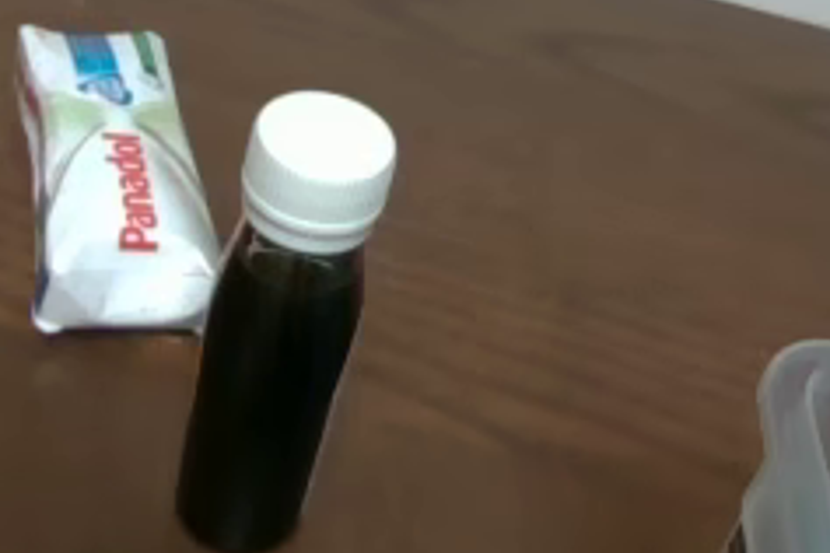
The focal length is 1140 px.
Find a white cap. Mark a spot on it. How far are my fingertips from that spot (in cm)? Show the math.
Where the fingertips would meet: pixel (363, 541), depth: about 9.5 cm
White cap: pixel (320, 148), depth: about 22.2 cm
Forward = object depth - fingertip depth = 22.2 - 9.5 = 12.7 cm
Right of the fingertips: about -1.0 cm
Down from the fingertips: about -3.2 cm
Total distance = sqrt(forward^2 + right^2 + down^2) = sqrt(12.7^2 + (-1.0)^2 + (-3.2)^2) = 13.1 cm
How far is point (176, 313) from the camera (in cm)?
31.8
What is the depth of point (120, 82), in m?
0.365
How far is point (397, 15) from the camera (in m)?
0.516
